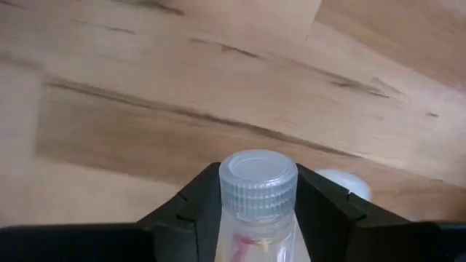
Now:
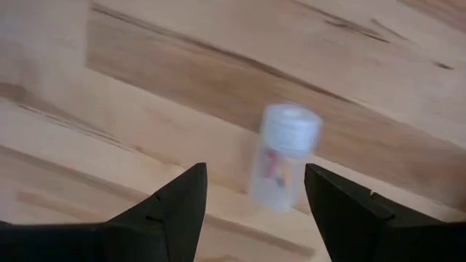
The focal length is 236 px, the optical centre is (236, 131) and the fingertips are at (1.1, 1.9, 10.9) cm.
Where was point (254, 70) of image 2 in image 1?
[260, 138]
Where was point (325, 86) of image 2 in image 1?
[331, 145]
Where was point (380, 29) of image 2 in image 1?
[381, 86]
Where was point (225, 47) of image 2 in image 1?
[225, 118]
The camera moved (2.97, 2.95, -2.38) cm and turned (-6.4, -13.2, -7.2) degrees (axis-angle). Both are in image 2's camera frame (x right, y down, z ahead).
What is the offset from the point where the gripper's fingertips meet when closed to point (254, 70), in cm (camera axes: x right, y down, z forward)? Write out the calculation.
Match in image 1: (260, 138)
Lens distortion: small
Corrected for the turn = (260, 138) rotated by (6.4, 13.2, 7.2) degrees = (318, 118)
Parallax in x = 318 - 254 = 64 px
Pixels from centre = 318 - 236 = 82 px
Depth = (focal length * move right - pixels from centre * move ahead) / parallax = (236 * 2.97 - 82 * (-2.38)) / 64 = (700.92 - (-195.16)) / 64 = 896.08 / 64 = 14.0 cm
Right of the camera = (x - centre x) * depth / focal length = (254 - 236) * 14.0 / 236 = 1.1 cm
Down from the camera = (y - centre y) * depth / focal length = (70 - 131) * 14.0 / 236 = -3.6 cm
Offset = (right, down, depth) - fingertips = (1.1, -3.6, 14.0) - (1.1, 1.9, 10.9) = (0.0, -5.5, 3.1) cm
Between the fingers? no
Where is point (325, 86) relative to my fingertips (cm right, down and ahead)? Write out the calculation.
Match in image 1: (331, 145)
Lens distortion: small
Corrected for the turn = (331, 145) rotated by (6.4, 13.2, 7.2) degrees = (400, 136)
Parallax in x = 400 - 325 = 75 px
Pixels from centre = 400 - 236 = 164 px
Depth = (focal length * move right - pixels from centre * move ahead) / parallax = (236 * 2.97 - 164 * (-2.38)) / 75 = (700.92 - (-390.32)) / 75 = 1091.24 / 75 = 14.5 cm
Right of the camera = (x - centre x) * depth / focal length = (325 - 236) * 14.5 / 236 = 5.5 cm
Down from the camera = (y - centre y) * depth / focal length = (86 - 131) * 14.5 / 236 = -2.8 cm
Offset = (right, down, depth) - fingertips = (5.5, -2.8, 14.5) - (1.1, 1.9, 10.9) = (4.4, -4.7, 3.6) cm
Between the fingers? no
